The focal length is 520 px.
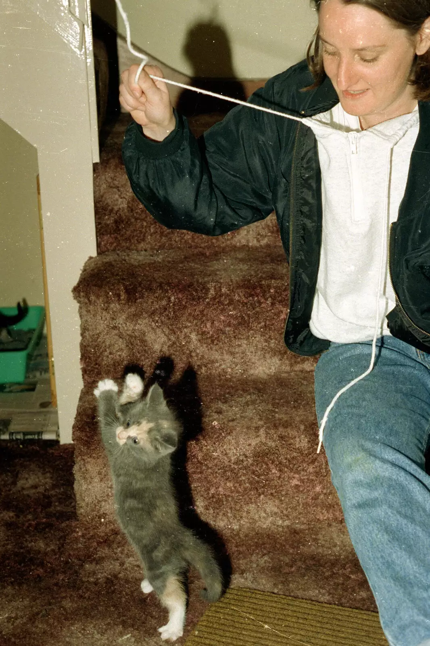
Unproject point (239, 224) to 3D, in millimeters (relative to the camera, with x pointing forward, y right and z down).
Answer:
(1041, 49, -196)

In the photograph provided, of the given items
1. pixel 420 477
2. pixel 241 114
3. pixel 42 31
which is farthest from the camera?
pixel 42 31

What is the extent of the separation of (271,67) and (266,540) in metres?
1.62

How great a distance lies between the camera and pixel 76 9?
1.19 metres

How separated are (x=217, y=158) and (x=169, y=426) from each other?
0.56 metres

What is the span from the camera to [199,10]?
1828 mm

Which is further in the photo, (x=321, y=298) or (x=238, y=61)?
(x=238, y=61)

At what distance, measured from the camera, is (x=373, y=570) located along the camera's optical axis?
73cm

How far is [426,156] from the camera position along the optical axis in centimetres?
86

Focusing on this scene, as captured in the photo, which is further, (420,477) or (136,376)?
(136,376)

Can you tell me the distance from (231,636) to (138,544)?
0.27 meters

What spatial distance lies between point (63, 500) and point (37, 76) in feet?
3.56

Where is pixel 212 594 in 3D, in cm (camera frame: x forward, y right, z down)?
(114, -1, 59)

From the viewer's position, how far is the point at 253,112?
0.98 meters

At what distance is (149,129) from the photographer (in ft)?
2.89

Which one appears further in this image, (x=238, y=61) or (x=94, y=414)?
(x=238, y=61)

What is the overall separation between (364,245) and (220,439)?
56 centimetres

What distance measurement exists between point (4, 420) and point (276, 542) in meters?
0.98

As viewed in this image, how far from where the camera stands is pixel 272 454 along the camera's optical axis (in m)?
1.22

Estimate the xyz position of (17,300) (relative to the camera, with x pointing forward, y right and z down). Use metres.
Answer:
(2.00, -0.75, -0.08)

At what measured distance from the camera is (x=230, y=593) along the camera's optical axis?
1.20m

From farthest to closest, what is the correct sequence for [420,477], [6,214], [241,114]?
[6,214]
[241,114]
[420,477]

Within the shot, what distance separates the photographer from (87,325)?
1.36 m
